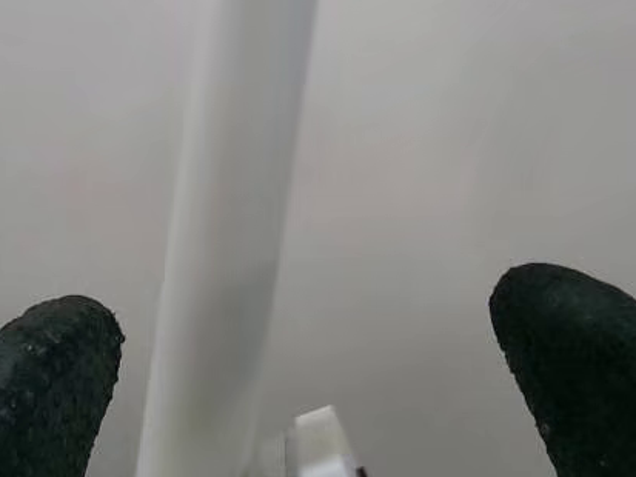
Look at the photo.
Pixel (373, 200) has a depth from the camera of 47.1 cm.
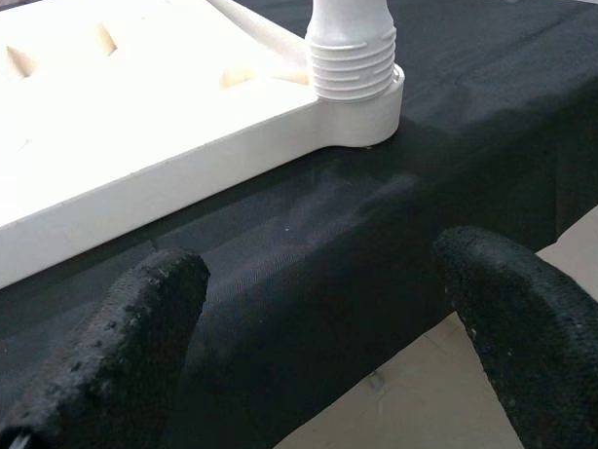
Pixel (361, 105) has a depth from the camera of 23.4 cm.
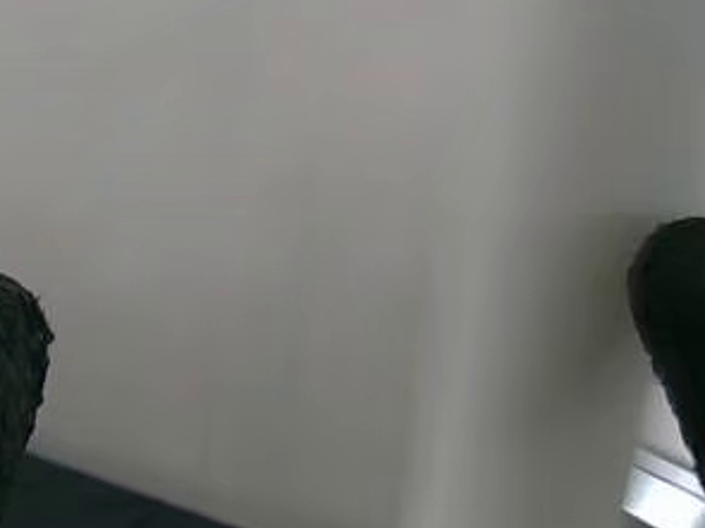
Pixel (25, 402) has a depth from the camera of 9.4 cm.
